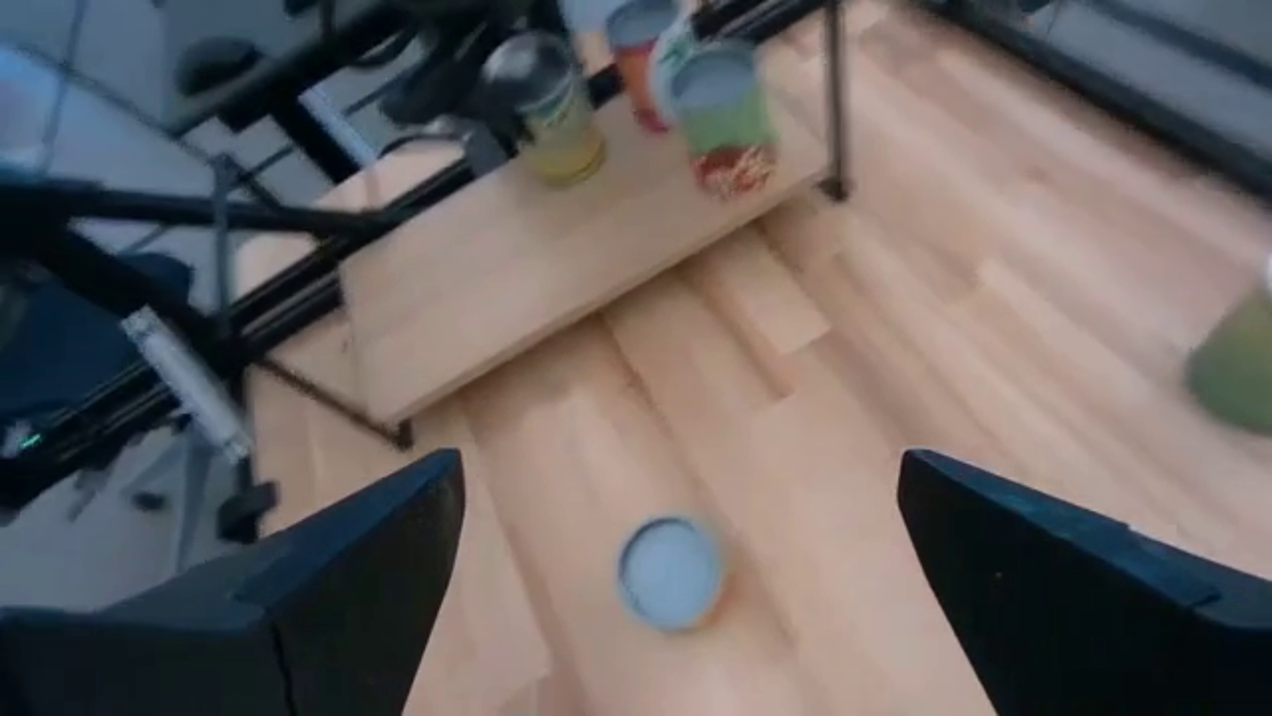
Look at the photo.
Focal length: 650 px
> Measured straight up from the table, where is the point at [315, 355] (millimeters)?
0 mm.
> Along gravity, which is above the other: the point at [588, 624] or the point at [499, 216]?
The point at [499, 216].
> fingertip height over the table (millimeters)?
301 mm.
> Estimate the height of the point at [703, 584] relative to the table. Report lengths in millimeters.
27 mm.
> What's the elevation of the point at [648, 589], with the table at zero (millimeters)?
25 mm.
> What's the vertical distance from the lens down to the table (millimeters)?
402 mm.
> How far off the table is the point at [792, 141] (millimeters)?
47 mm.
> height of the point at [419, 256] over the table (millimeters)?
44 mm.
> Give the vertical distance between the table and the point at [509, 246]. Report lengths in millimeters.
43 mm.
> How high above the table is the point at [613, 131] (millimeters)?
43 mm.
